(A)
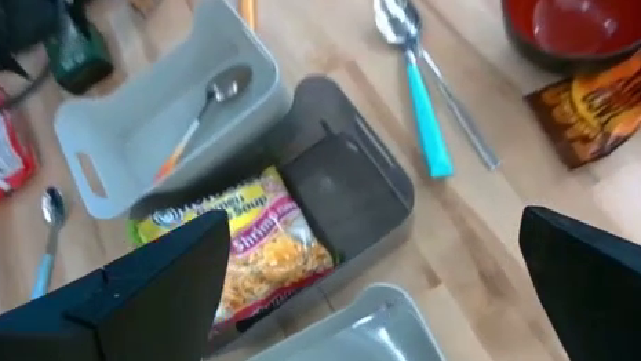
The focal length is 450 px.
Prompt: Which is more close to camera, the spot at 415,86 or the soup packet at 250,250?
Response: The soup packet at 250,250

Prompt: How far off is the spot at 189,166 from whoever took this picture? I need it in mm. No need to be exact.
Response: Approx. 362 mm

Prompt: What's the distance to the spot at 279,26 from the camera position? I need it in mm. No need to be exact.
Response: Approx. 476 mm

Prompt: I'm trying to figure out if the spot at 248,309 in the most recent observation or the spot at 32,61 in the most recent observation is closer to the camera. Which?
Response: The spot at 248,309 in the most recent observation

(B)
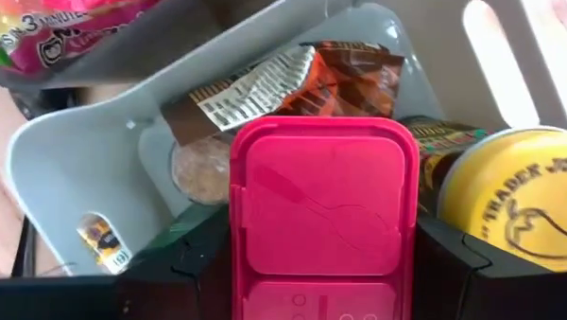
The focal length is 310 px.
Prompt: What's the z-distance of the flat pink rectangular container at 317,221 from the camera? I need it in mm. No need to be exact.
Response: Approx. 74 mm

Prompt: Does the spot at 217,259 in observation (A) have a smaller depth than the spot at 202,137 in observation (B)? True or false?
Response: True

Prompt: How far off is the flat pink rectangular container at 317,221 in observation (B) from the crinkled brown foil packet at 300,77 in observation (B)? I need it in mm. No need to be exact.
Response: Approx. 85 mm

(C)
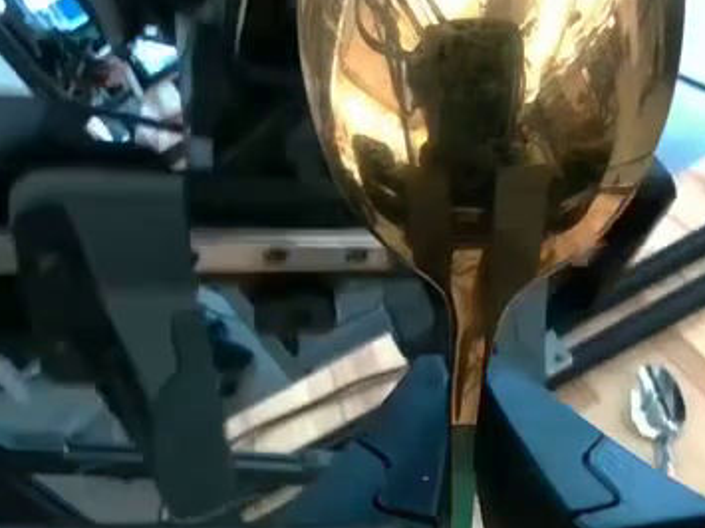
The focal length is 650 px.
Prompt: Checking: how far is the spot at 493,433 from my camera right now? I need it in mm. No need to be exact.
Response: Approx. 83 mm

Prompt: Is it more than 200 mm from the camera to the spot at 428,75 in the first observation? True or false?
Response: True

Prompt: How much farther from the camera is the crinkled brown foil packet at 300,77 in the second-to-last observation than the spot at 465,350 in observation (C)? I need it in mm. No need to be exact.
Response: 50 mm

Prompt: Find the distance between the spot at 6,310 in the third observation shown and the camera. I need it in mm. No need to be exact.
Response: Approx. 145 mm

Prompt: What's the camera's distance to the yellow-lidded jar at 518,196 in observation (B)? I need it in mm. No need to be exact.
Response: Approx. 75 mm

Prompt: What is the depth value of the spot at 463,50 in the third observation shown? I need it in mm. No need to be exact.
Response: Approx. 79 mm

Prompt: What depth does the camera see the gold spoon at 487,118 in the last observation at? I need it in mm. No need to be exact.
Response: Approx. 81 mm

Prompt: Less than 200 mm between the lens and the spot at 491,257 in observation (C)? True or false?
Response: True

